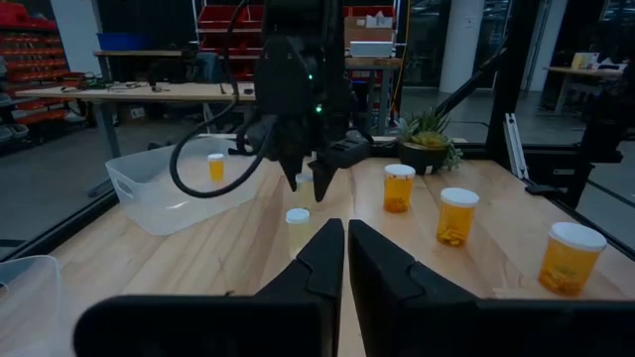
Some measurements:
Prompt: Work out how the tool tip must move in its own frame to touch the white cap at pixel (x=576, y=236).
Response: Shift 25.2 centimeters right, 10.9 centimeters down and 19.0 centimeters forward.

